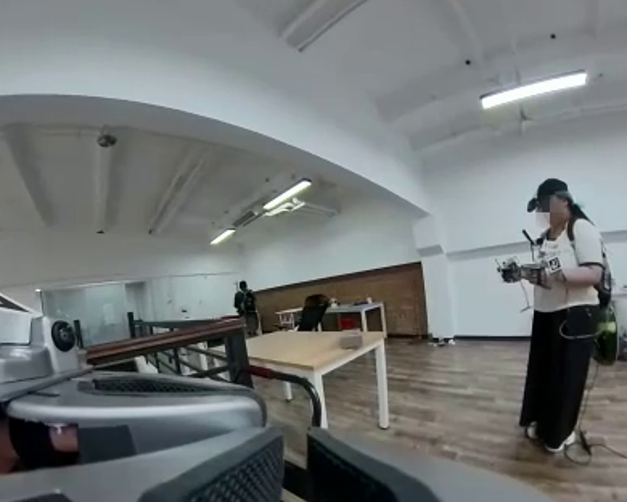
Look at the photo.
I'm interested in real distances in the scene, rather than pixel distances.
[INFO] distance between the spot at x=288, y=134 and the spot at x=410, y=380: 2.6 m
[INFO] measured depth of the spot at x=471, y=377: 2.2 m
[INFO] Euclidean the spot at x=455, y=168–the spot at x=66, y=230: 8.3 m
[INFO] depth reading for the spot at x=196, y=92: 1.2 m
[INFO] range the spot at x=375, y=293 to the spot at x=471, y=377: 2.8 m
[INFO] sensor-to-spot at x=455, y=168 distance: 3.8 m
